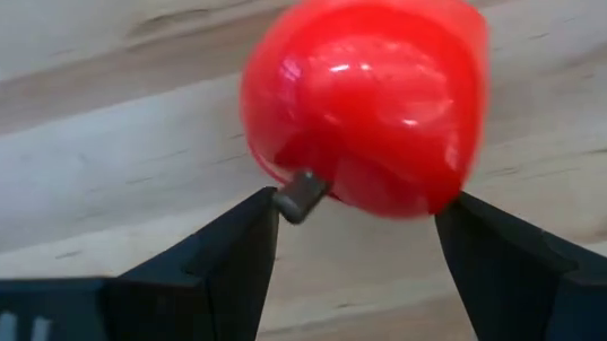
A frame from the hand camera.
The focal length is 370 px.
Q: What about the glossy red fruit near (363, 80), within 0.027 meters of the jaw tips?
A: nope
